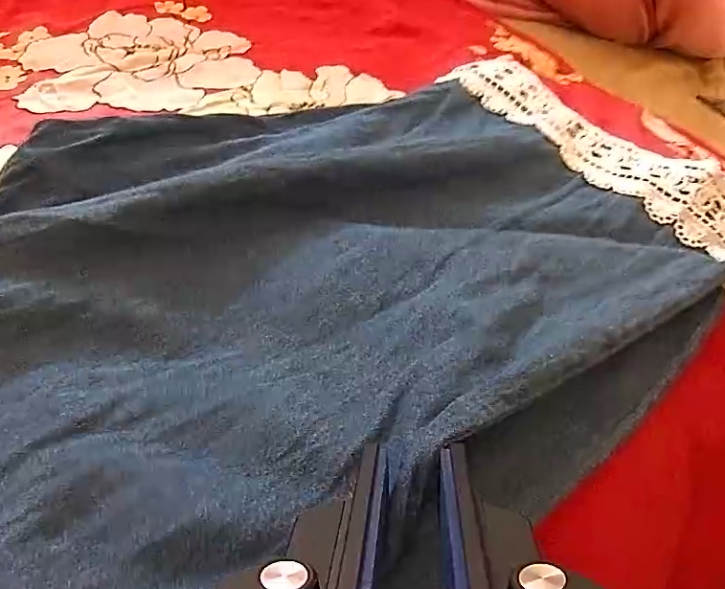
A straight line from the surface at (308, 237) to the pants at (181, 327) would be 58 mm long.
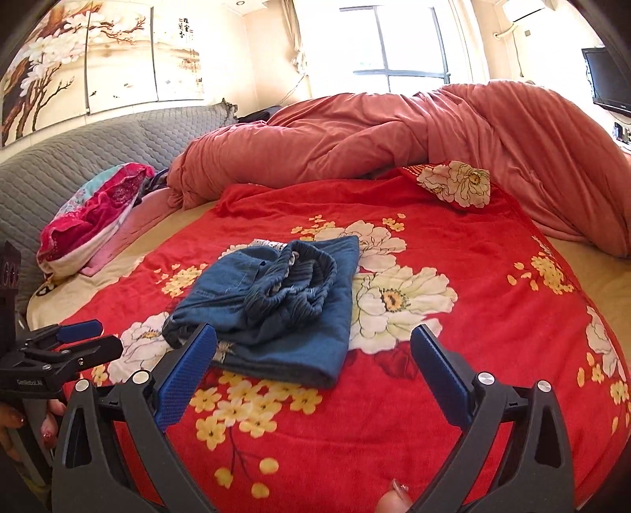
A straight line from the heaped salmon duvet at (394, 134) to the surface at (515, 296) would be 438 mm long.
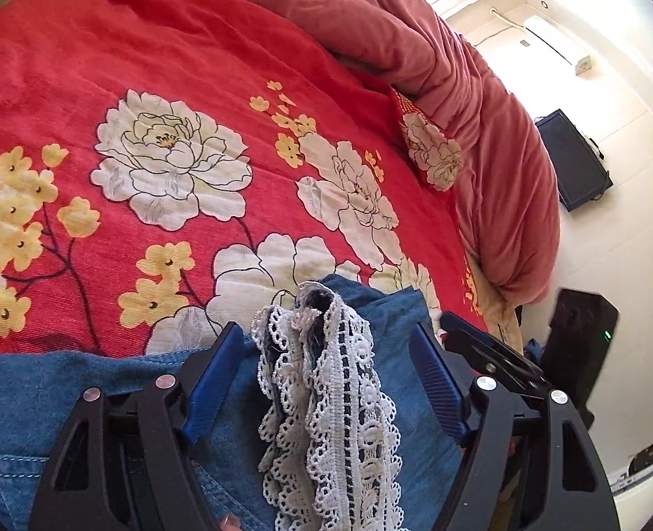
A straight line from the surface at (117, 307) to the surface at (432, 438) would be 224 mm long.
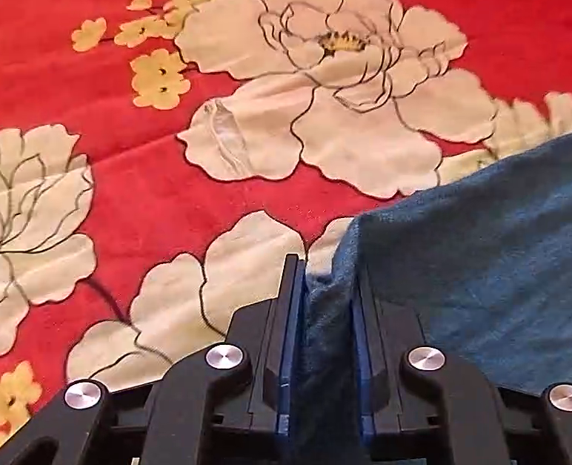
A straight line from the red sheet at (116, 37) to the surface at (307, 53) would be 104 mm long.
